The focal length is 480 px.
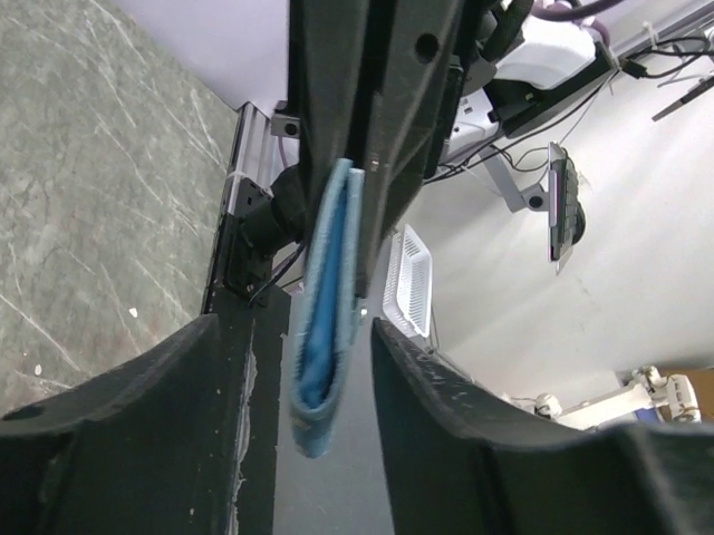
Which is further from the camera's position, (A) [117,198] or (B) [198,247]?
(B) [198,247]

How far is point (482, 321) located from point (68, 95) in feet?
5.11

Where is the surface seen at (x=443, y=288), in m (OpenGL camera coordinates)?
(0.275, -0.067, -1.593)

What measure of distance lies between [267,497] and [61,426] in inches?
18.54

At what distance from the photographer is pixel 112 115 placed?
533mm

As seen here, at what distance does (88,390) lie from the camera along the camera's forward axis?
8.3 cm

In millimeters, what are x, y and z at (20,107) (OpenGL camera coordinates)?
(-326, 156, -437)

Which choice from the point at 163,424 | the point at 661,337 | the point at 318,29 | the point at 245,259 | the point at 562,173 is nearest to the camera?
the point at 163,424

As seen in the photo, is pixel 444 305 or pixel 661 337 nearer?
pixel 444 305

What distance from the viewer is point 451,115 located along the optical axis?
0.645 ft

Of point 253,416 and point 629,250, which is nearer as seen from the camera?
point 253,416

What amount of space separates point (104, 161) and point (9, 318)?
21.3 centimetres

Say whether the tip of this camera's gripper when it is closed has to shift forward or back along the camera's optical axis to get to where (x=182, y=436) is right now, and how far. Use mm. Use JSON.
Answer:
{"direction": "back", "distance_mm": 44}

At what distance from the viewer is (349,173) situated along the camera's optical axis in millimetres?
150

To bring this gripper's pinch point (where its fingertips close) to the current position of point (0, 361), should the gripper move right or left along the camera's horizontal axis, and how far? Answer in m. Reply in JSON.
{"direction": "left", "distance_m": 0.245}

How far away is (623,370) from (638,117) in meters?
1.55

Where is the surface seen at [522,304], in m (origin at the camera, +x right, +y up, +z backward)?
(0.570, -0.130, -1.727)

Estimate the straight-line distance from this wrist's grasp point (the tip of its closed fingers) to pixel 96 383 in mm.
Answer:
68

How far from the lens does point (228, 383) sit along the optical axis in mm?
505

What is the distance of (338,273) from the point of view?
0.14 metres

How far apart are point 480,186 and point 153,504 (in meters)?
1.21

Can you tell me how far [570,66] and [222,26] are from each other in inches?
19.70

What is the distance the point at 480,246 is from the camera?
143.1 centimetres

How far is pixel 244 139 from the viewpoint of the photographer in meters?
0.74

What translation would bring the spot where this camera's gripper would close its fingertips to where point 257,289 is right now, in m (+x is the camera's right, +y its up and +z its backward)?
(-0.107, -0.009, -0.453)

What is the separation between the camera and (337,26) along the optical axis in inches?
6.05

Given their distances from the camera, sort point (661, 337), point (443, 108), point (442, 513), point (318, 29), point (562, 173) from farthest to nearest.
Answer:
point (661, 337) → point (562, 173) → point (443, 108) → point (318, 29) → point (442, 513)
